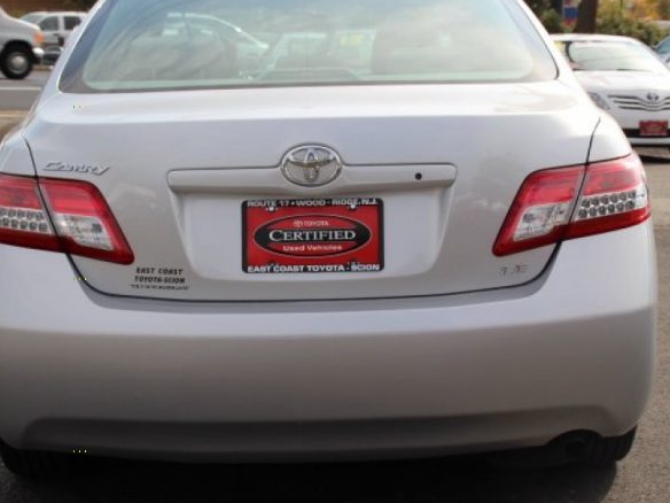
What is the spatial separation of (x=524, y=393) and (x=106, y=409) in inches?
40.0

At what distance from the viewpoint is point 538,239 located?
116 inches

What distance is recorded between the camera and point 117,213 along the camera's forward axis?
2893 millimetres

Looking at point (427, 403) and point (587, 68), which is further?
point (587, 68)

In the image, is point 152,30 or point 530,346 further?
point 152,30

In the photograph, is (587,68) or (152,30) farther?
(587,68)

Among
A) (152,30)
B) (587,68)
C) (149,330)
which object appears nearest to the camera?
(149,330)

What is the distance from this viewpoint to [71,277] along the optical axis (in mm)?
2908

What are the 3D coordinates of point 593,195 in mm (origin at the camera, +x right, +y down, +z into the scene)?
(648, -140, 2996)

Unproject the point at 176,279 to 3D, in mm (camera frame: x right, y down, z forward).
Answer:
(-386, 68, 2886)

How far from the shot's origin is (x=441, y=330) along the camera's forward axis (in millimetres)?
2818

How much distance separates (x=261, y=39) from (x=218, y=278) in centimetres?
110

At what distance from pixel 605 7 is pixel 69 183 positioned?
54.7 metres

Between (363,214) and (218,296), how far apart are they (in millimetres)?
403

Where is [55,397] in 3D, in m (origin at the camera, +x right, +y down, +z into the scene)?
(-0.68, 0.36, 2.90)

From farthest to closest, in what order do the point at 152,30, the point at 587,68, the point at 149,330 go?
1. the point at 587,68
2. the point at 152,30
3. the point at 149,330

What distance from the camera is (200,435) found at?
9.55 feet

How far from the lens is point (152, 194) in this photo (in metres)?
2.87

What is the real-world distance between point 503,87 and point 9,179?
1.34 metres

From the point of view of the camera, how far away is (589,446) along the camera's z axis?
321 centimetres

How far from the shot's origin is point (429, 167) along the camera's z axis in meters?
2.87

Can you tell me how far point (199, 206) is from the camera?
9.46 feet

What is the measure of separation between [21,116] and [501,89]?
48.9 feet
